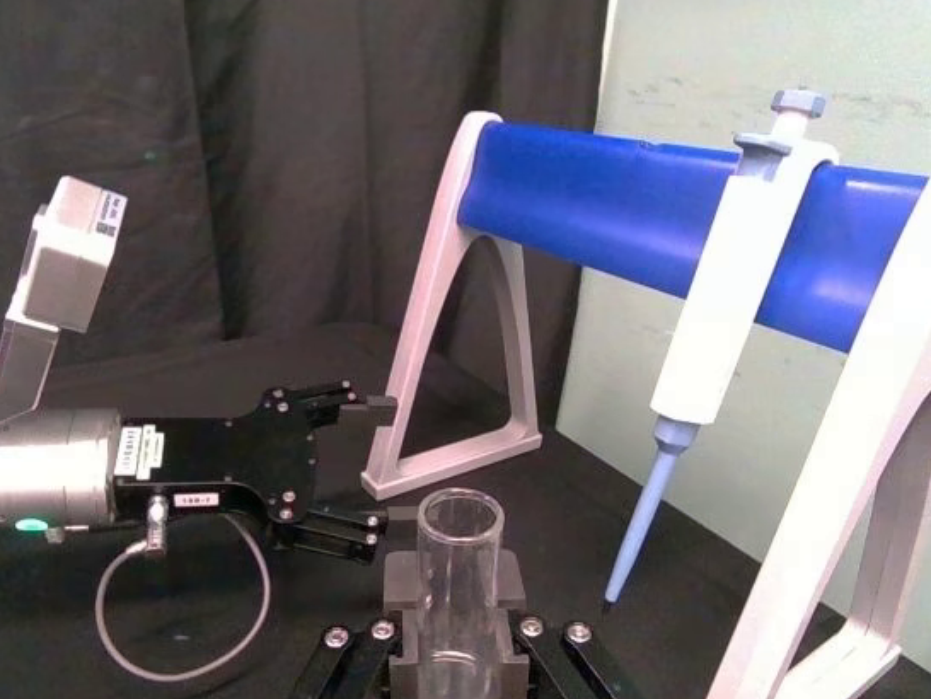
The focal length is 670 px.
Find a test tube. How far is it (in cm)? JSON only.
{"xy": [461, 520], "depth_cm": 14.2}
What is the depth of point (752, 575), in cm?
44.9
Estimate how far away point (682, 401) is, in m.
0.28
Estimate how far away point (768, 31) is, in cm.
67.5
